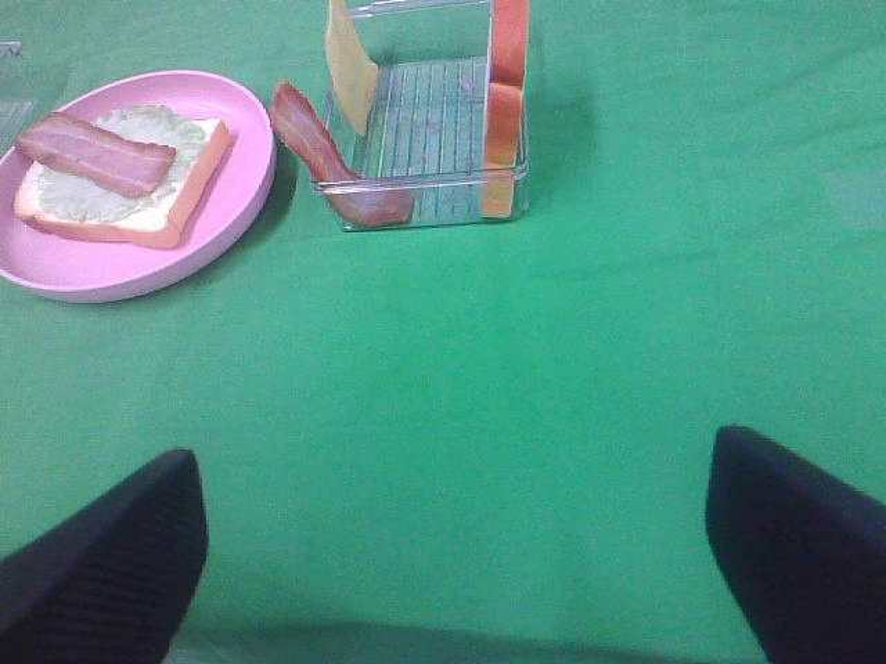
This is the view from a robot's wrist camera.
- If the bread slice near (158, 224) were moved to the opposite side of the gripper, would it then be to the left of the gripper from the camera's view?
- No
- If you cut the photo in half but wanted to keep the bread slice near (158, 224), which half would you throw away, left or right?
- Right
